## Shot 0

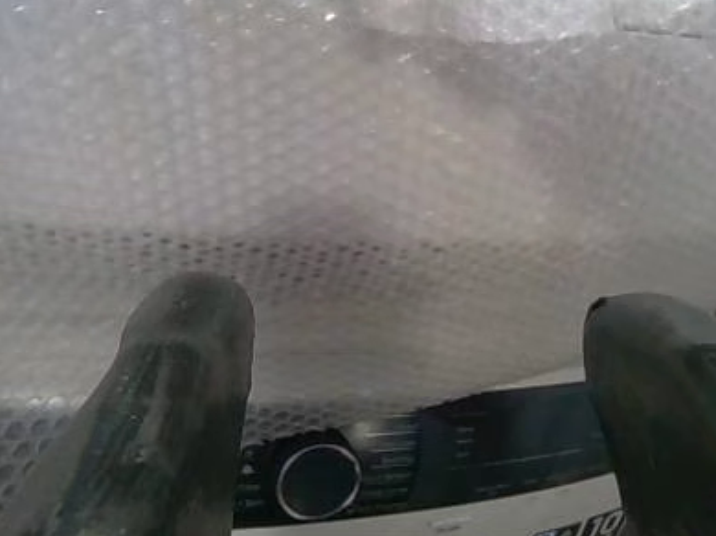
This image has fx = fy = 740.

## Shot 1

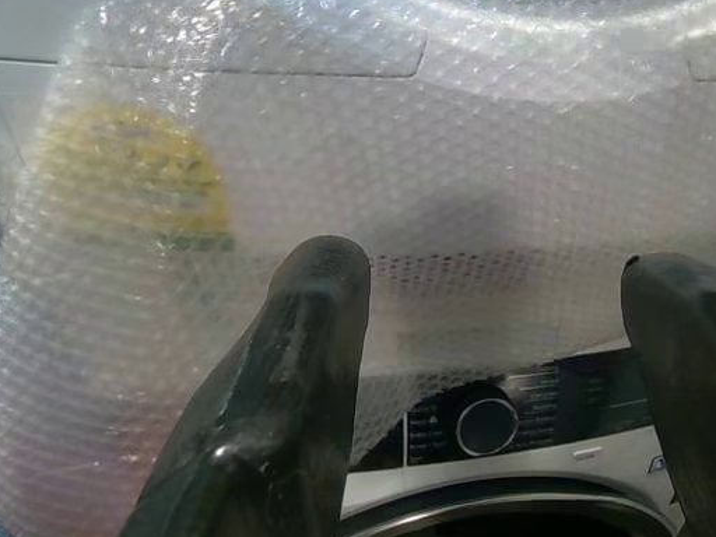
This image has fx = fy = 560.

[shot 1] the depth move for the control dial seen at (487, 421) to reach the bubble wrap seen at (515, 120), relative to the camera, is closer
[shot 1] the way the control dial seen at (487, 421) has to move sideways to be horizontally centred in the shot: left.
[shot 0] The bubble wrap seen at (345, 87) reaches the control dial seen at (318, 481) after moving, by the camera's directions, 1.7 cm left, 19.1 cm down and 15.5 cm forward.
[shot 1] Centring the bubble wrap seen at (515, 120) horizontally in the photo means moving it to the left.
